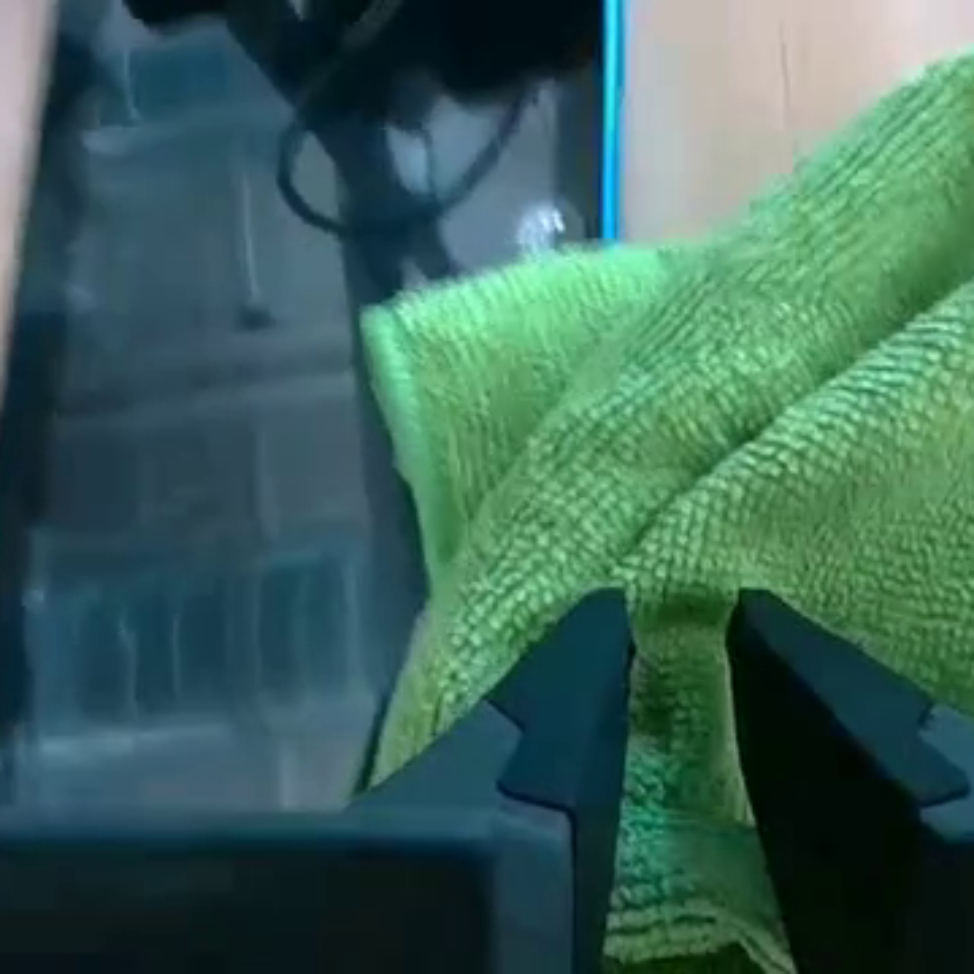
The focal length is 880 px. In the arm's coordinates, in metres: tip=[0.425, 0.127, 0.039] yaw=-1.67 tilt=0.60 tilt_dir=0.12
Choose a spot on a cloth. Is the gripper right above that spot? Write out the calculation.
Cloth: pixel (840, 407)
Where the gripper would land: (700, 631)
Gap right in the picture ≈ 0.017 m
Gap up in the picture ≈ 0.024 m
Picture right, in the arm's axes = (cos(yaw), sin(yaw)) = (cos(-1.67), sin(-1.67)) = (-0.099, -0.995)
Picture up, in the arm's axes = (-sin(yaw), cos(yaw)) = (0.995, -0.099)
Move = gap right × picture right + gap up × picture up = 0.017 × (-0.099, -0.995) + 0.024 × (0.995, -0.099) = (0.022, -0.019) m
Goal = tip + move = (0.425, 0.127) + (0.022, -0.019) = (0.447, 0.108) m
Length of the move = √(0.022² + (-0.019)²) = 0.029 m
Lined up (within 0.02 m)? 0.029 ≥ 0.02, so no
